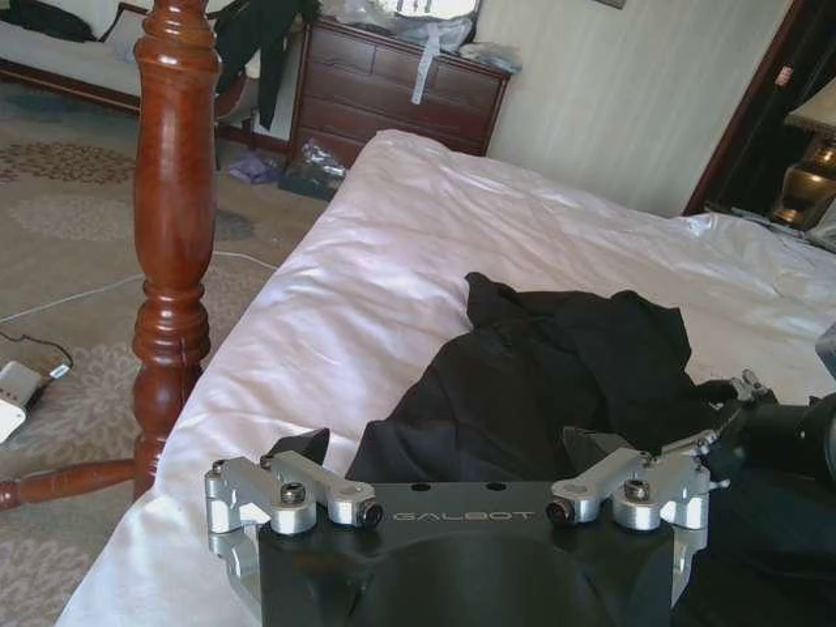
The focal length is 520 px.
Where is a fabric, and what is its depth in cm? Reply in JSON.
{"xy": [346, 325], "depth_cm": 54.1}
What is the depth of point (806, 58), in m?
3.101
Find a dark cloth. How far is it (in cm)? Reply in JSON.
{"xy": [54, 20], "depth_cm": 301.3}
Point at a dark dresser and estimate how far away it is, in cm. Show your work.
Location: (358, 72)
Opposite edges: (298, 86), (496, 116)
Size in the image = sqrt((496 - 298)^2 + (116 - 86)^2) = 200 px
Real size ≈ 113.4 cm
Distance from the camera = focal length * real size / size in the image = 520 * 113.4 / 200 = 294.8 cm
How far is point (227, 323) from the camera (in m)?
1.568
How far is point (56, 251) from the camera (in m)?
1.683
